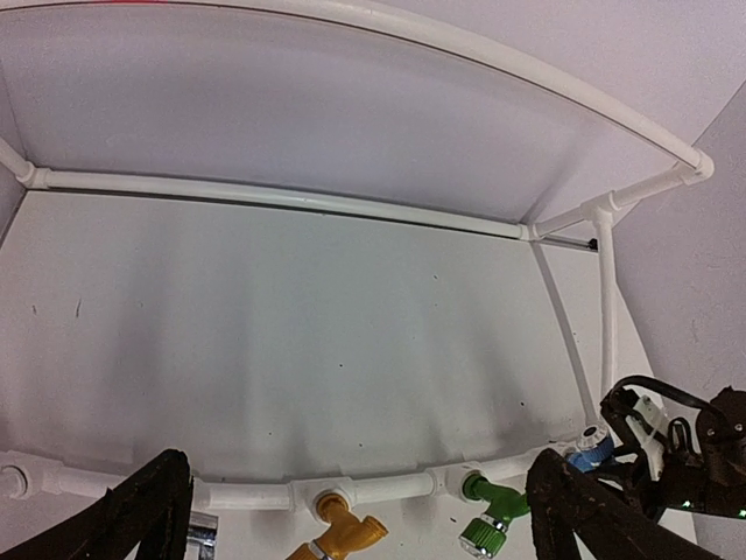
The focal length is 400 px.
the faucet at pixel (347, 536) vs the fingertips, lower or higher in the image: Lower.
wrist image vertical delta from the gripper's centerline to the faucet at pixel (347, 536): 18.8 centimeters down.
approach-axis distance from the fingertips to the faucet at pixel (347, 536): 7.6 centimeters.
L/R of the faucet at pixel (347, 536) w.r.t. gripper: Left.
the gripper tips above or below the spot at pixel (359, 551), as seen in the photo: Above.
